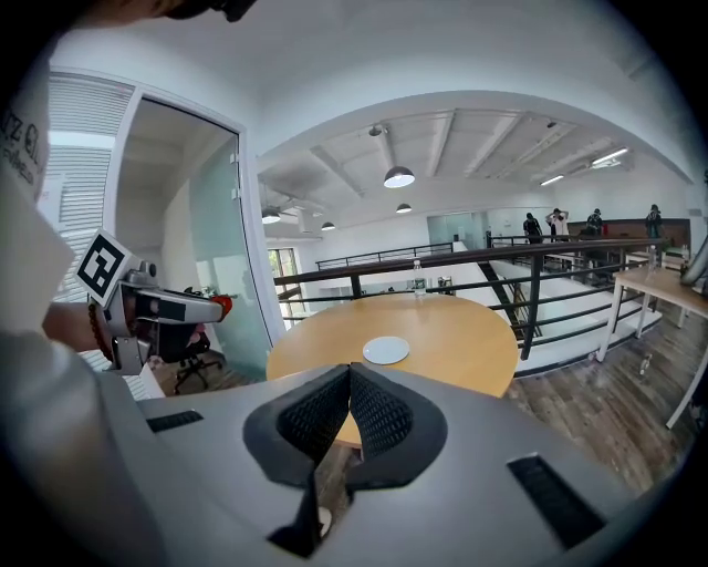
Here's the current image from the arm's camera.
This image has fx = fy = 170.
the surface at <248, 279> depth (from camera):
127.1 cm
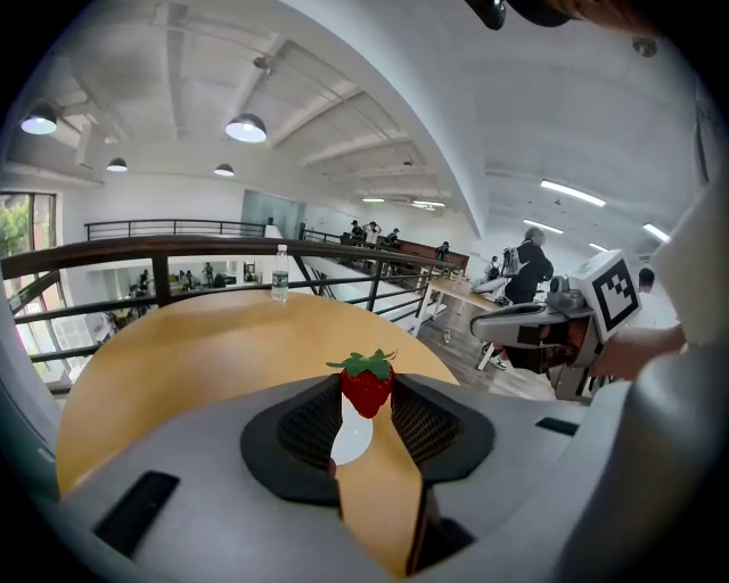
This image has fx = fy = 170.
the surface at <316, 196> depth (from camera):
631.0 cm
